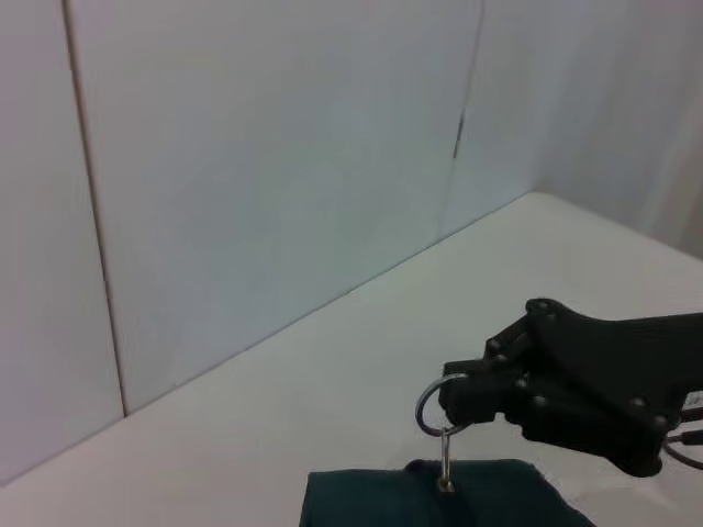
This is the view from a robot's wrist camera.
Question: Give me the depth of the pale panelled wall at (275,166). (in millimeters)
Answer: Around 495 millimeters.

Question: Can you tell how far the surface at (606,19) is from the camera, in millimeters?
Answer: Around 786 millimeters.

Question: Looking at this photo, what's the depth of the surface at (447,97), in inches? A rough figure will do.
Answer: Around 24 inches.

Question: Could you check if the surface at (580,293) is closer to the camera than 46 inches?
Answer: Yes.

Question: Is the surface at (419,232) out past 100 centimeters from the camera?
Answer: No.

